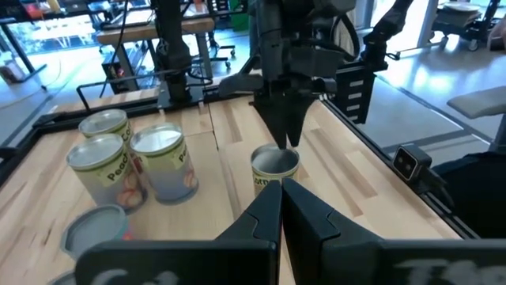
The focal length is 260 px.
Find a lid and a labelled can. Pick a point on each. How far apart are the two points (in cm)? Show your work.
Lid: pixel (103, 146), depth ≈ 33.2 cm
Labelled can: pixel (156, 143), depth ≈ 32.5 cm
Difference across the image ≈ 7.4 cm
Depth difference = 33.2 - 32.5 = 0.7 cm
Straight-line distance = sqrt(difference across the image^2 + depth difference^2) = sqrt(7.4^2 + 0.7^2) = 7.4 cm
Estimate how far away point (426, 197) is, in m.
0.40
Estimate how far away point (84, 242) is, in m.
0.27
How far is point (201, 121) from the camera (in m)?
0.64
